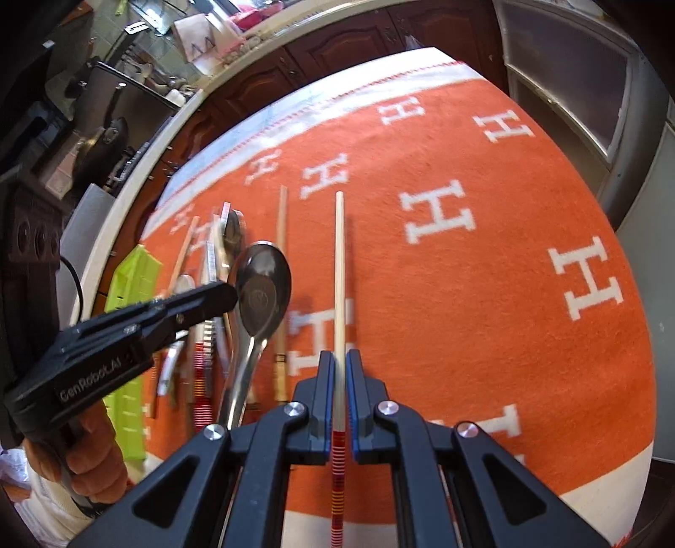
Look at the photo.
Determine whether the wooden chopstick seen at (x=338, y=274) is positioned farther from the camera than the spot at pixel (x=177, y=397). No
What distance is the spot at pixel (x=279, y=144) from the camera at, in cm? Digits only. 29.0
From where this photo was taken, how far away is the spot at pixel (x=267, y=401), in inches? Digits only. 6.3
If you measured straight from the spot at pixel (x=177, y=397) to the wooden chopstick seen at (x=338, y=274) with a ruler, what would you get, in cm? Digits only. 20.5
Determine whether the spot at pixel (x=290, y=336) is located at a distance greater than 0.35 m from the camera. No
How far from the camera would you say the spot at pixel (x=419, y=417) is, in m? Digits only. 0.074
